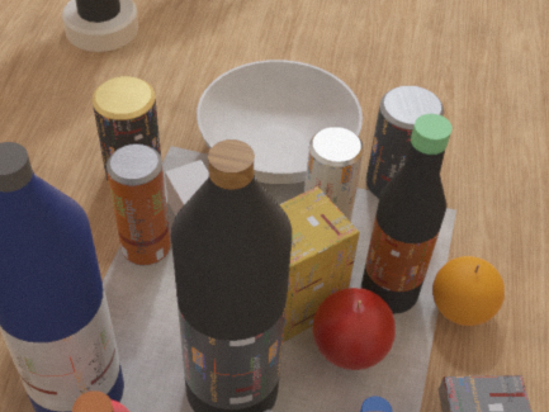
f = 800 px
**Question:** I'd like the distance from the camera to the bottle @ [408, 218].
**Answer:** ~0.706 metres.

**Question:** closer one? point [453, 179] / the can @ [126, 115]
**Answer:** The can @ [126, 115].

**Question:** For the log: distance between the can @ [126, 115] and the bottle @ [408, 218]?
**Answer:** ~0.308 metres.

**Question:** How far into the scene is the bowl @ [277, 113], counting from the camera?
**Answer:** ~0.990 metres.

**Question:** Estimate the distance between the camera and point [391, 241].
**Answer:** ~0.734 metres.

